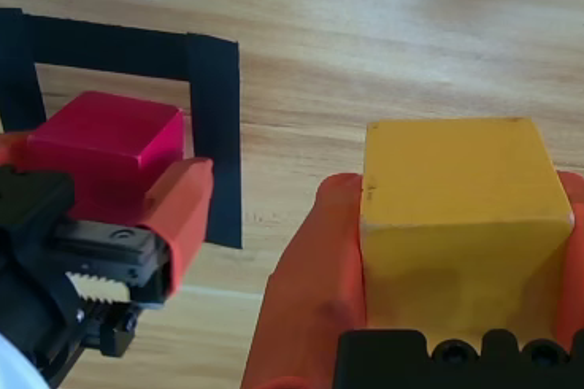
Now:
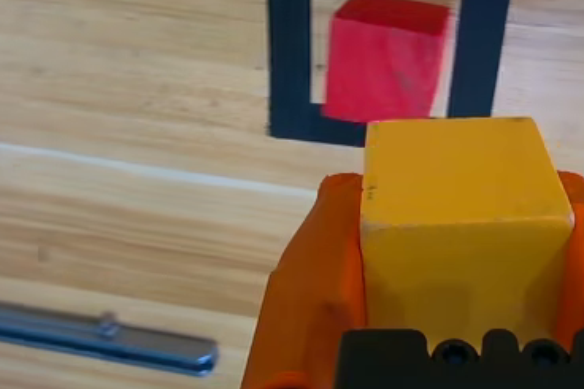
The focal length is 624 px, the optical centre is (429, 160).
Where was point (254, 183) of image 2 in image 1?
hidden
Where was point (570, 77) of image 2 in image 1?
[311, 171]
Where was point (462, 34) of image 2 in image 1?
[196, 131]
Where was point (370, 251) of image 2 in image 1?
moved
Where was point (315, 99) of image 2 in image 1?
hidden
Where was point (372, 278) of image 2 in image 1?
moved
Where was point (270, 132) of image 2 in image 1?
hidden
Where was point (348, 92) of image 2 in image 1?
hidden
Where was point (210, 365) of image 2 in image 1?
out of view
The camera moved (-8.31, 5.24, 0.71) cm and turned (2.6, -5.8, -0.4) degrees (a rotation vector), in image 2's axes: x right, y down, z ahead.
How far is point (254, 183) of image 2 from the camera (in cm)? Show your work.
Same point in image 1: hidden, so can't triangulate
Depth by eye ≈ 30.9 cm
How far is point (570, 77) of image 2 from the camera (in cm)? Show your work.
Same point in image 1: (311, 171)
Lens distortion: small
Corrected for the turn = (311, 171) rotated by (-2.6, 5.8, 0.4) degrees = (375, 198)
Shift in x = 375 − 570 = -195 px
Pixels from centre = 375 − 429 = -54 px
Depth = (focal length × move right − pixels from centre × move ahead) ÷ shift = (624 × (-8.31) − (-54) × 0.71) ÷ (-195) = (-5185.44 − (-38.34)) ÷ (-195) = -5147.1 ÷ (-195) = 26.4 cm
